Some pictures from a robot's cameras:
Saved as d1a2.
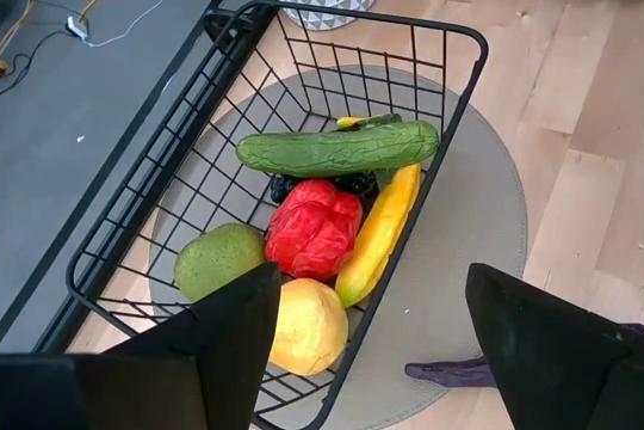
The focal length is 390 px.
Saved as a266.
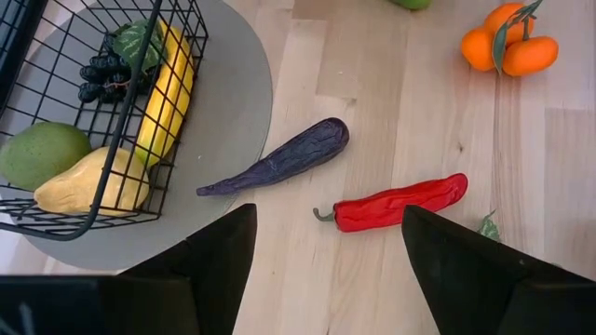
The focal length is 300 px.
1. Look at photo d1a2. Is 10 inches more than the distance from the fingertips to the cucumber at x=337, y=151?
Yep.
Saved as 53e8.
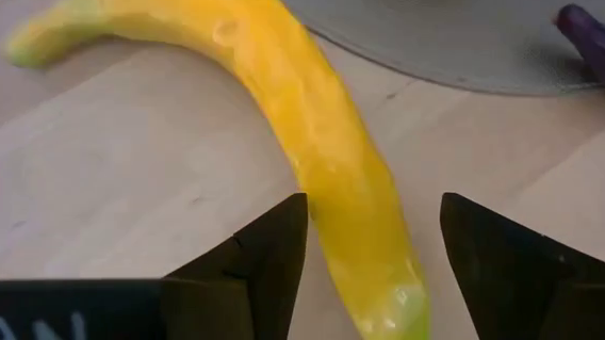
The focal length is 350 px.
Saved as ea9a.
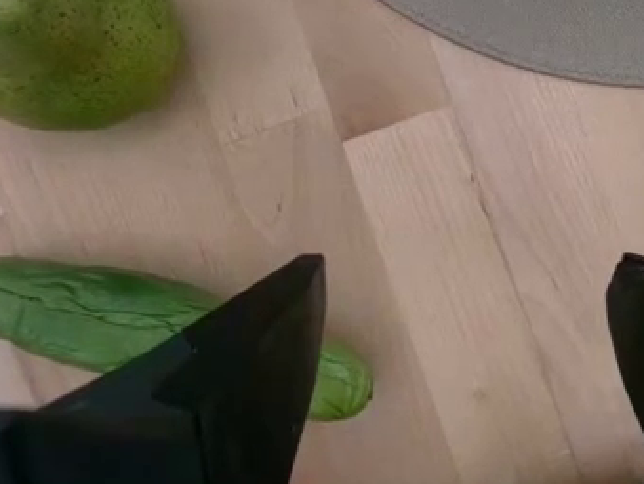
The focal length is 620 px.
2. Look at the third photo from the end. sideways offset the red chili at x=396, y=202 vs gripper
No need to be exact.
Right: 3 inches.
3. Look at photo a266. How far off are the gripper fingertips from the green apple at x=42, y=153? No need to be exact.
13 inches.
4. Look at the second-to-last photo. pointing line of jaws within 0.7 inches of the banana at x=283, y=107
Nope.
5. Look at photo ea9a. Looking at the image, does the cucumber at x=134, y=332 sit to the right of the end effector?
Nope.
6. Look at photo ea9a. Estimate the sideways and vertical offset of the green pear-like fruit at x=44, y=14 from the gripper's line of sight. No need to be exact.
Left: 4 inches, up: 2 inches.
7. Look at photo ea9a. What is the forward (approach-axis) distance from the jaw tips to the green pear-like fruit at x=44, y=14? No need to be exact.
3 inches.
